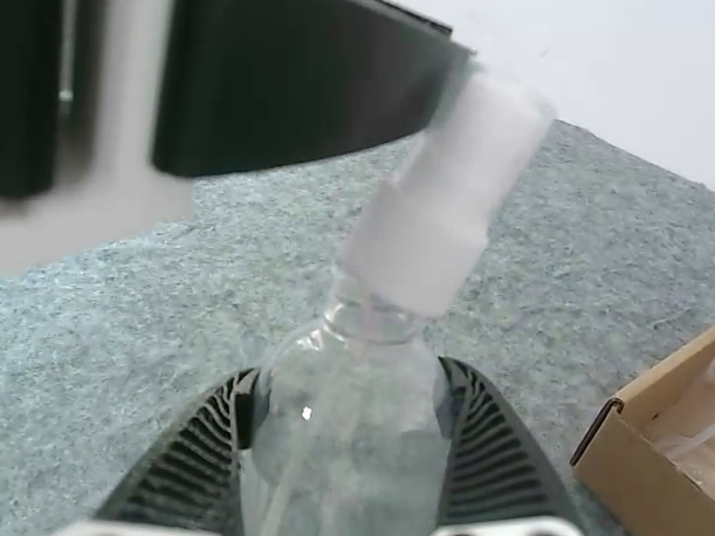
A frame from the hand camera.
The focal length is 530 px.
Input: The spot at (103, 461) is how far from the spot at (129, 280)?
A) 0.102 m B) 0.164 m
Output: A
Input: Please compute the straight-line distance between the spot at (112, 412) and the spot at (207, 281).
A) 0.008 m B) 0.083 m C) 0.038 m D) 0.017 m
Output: B
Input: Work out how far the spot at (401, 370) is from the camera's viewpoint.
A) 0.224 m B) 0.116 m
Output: B
